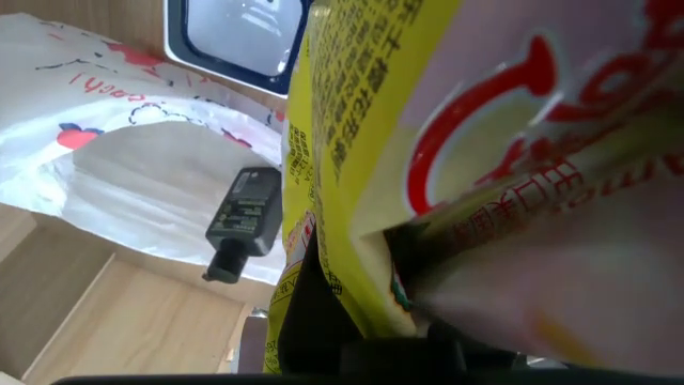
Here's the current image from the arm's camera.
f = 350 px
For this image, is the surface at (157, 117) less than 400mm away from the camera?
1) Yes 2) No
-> 1
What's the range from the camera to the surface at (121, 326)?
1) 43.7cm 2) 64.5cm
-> 2
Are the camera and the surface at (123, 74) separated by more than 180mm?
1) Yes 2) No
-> 1
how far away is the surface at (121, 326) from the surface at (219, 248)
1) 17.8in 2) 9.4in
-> 1
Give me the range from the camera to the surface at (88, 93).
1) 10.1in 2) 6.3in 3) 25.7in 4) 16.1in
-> 1
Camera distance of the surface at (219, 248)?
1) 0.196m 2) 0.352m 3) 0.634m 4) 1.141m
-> 2
